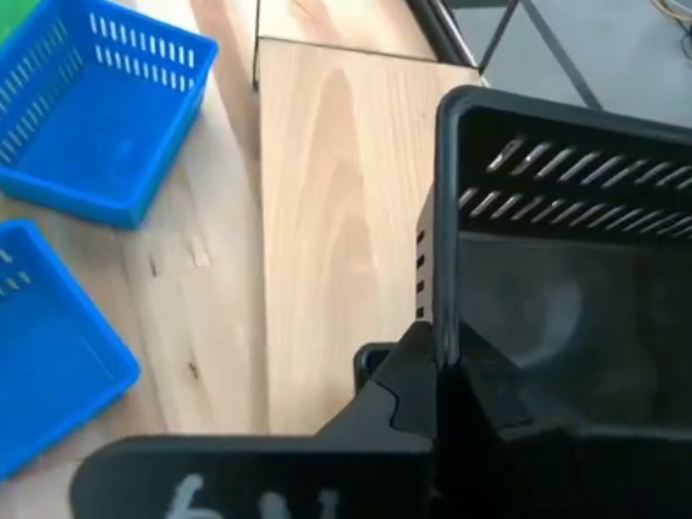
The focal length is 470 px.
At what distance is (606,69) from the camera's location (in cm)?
170.5

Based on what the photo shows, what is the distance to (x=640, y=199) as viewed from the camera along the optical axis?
0.144 m

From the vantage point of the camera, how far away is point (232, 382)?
0.318 meters

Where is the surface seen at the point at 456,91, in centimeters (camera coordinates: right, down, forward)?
(2.6, -3.9, 10.6)

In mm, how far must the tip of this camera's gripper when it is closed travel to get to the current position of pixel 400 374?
34

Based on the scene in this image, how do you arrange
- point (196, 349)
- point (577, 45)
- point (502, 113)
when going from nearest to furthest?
1. point (502, 113)
2. point (196, 349)
3. point (577, 45)

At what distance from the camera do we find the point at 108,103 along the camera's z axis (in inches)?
15.30

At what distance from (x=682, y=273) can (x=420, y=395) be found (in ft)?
0.539

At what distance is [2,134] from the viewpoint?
1.070ft

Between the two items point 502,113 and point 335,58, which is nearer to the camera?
point 502,113

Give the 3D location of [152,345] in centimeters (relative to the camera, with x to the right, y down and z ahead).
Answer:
(-12.7, 5.7, 31.6)

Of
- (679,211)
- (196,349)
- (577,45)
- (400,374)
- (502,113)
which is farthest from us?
(577,45)

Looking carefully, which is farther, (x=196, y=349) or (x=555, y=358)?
(x=196, y=349)

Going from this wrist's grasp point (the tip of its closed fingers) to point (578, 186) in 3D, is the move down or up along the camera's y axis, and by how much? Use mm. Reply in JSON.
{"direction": "up", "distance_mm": 41}

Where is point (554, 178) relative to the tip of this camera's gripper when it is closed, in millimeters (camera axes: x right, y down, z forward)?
(43, -43, 26)

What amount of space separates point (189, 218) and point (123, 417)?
14.6 centimetres

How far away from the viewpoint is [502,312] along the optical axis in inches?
6.13

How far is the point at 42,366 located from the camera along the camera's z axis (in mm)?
295

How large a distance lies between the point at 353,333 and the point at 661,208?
19.7 centimetres

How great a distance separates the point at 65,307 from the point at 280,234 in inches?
5.63

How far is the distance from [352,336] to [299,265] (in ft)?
0.196

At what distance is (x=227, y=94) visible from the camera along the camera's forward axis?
423mm

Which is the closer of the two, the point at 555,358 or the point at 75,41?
the point at 555,358

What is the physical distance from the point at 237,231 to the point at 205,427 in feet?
0.475

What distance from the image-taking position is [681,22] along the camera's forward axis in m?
1.959

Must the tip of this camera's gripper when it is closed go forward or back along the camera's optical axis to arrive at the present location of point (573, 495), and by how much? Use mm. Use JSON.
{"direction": "back", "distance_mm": 69}

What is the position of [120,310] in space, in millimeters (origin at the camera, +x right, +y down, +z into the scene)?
(-150, 34, 321)
